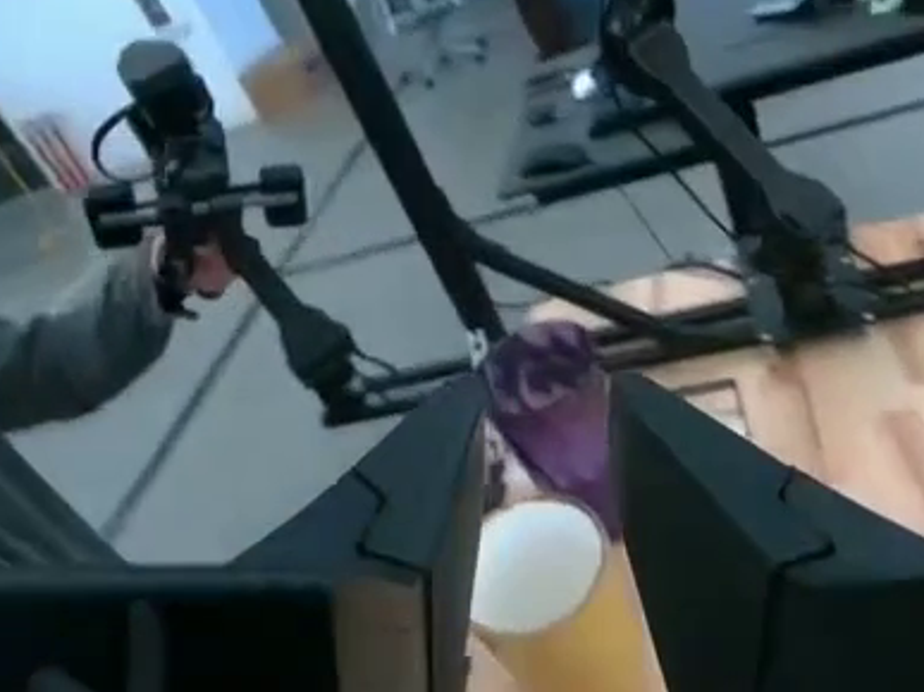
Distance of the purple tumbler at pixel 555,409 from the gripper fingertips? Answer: Roughly 41.4 centimeters.
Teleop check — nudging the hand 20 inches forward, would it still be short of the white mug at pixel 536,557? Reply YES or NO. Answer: NO
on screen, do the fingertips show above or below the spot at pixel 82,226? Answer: Below.
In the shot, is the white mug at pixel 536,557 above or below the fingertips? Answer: Below.
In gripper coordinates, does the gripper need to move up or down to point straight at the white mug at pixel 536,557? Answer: Down.
